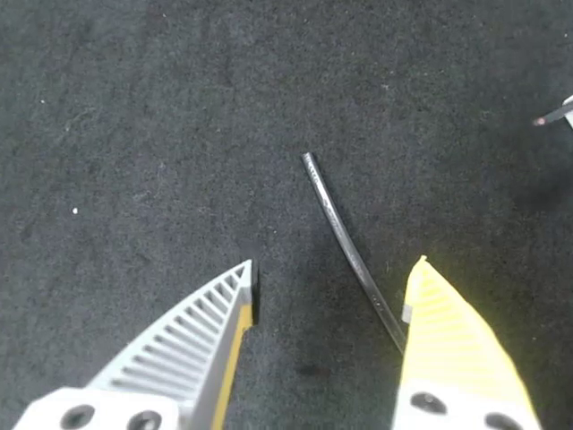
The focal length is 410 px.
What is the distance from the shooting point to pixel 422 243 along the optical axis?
159 millimetres

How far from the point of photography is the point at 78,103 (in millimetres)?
172

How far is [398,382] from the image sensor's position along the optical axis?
0.151 metres

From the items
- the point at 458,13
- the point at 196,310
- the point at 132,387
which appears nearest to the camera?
the point at 132,387

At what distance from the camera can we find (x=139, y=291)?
0.160 meters

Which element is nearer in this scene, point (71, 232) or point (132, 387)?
point (132, 387)

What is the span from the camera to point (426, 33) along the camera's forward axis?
0.560 feet

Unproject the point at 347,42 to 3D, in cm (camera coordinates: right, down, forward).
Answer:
(3.0, -7.0, 17.2)

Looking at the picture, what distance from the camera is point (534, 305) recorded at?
154 mm

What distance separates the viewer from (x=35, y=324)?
160 mm

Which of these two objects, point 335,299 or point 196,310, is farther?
point 335,299

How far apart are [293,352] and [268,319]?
1.5cm

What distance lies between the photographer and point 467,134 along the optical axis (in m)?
0.164

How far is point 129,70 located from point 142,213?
0.062 m

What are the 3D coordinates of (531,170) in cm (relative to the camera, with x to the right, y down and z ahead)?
(10.0, -1.5, 16.1)

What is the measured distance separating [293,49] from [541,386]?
16.2cm

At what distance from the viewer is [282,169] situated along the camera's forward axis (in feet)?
0.541

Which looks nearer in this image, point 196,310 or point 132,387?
point 132,387

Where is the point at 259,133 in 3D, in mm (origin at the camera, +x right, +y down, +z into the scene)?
(-7, -31, 167)

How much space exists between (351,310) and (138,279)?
84 mm

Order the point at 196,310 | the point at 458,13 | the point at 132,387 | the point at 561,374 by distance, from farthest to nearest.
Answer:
the point at 458,13, the point at 561,374, the point at 196,310, the point at 132,387
